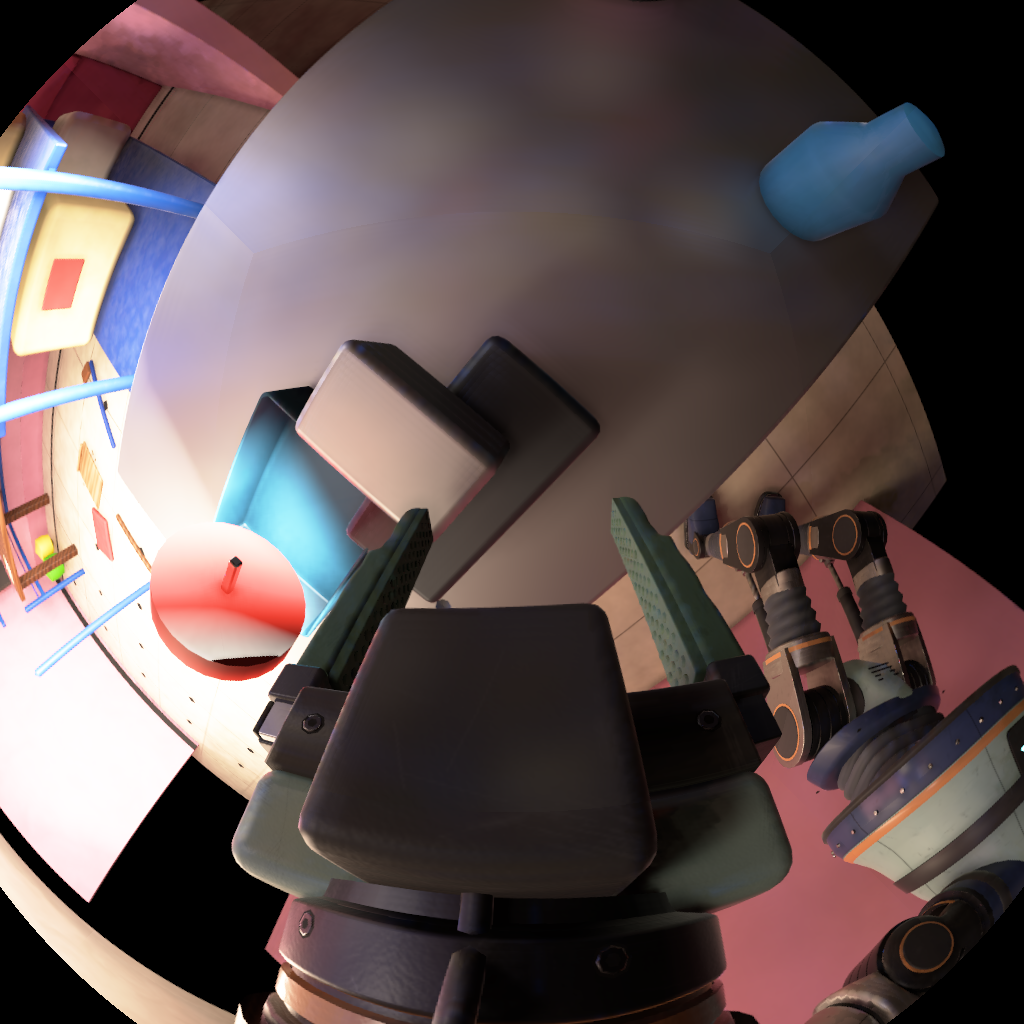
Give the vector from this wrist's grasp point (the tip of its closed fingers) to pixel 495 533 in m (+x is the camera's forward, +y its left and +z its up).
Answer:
(0.081, 0.014, -0.011)

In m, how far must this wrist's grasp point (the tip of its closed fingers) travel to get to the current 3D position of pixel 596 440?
0.138

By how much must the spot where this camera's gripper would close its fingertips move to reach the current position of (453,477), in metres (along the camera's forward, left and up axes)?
(0.007, 0.031, 0.019)

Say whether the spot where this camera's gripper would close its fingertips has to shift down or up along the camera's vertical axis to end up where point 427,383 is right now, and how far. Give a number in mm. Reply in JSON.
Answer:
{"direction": "up", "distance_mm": 71}

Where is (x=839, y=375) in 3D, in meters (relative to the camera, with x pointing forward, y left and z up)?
(0.855, -1.053, 0.439)

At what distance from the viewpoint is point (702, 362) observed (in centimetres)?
24.8

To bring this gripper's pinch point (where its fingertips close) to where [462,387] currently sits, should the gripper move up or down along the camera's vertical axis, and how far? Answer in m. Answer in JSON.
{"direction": "up", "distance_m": 0.077}

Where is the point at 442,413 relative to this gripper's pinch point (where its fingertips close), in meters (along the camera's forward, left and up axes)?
(0.002, 0.036, 0.049)

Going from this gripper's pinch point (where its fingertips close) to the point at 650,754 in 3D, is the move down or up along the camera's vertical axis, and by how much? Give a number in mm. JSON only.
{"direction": "down", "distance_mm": 33}

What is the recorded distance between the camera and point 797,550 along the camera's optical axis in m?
0.585

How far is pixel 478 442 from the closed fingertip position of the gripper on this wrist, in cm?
4.1

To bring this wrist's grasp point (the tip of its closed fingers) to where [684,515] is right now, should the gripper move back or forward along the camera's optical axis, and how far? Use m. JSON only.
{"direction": "forward", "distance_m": 0.123}

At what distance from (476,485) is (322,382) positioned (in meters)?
0.093

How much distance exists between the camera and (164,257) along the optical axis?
603 mm

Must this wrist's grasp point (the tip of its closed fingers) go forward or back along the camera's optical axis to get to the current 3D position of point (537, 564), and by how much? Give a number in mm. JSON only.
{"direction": "forward", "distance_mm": 153}

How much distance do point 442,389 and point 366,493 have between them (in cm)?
7.1

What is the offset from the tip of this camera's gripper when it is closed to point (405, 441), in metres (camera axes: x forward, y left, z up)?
(0.003, 0.053, 0.036)

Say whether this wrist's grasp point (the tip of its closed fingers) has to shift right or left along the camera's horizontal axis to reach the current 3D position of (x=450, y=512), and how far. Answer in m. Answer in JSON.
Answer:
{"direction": "left", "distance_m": 0.033}

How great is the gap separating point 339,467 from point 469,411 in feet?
0.253

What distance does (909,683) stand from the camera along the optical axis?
1.177 ft
